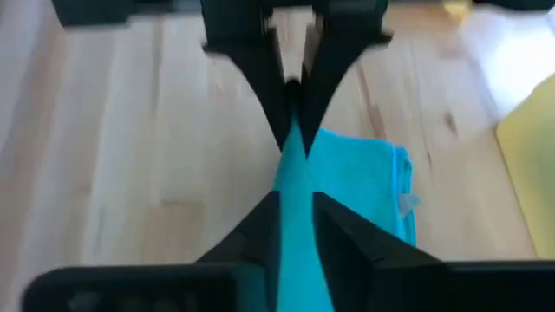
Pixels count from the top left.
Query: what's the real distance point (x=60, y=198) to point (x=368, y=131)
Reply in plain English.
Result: 25.6 centimeters or so.
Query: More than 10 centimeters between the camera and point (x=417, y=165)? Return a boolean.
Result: true
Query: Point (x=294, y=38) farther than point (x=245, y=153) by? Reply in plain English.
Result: Roughly 4.4 centimeters.
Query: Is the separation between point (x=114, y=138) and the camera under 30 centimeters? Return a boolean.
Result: true
